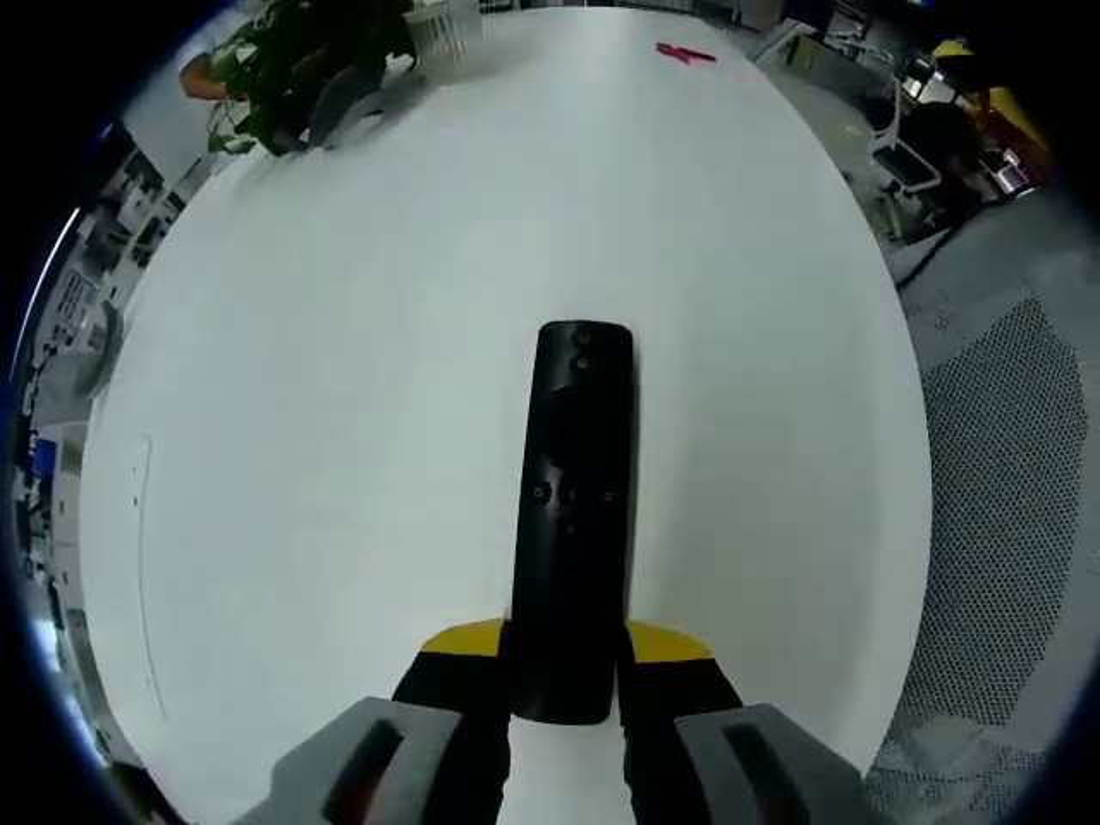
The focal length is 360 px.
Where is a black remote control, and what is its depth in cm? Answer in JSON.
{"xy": [562, 635], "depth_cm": 10.0}
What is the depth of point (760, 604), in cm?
12.1
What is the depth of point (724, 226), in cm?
16.7
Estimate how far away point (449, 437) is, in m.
0.14
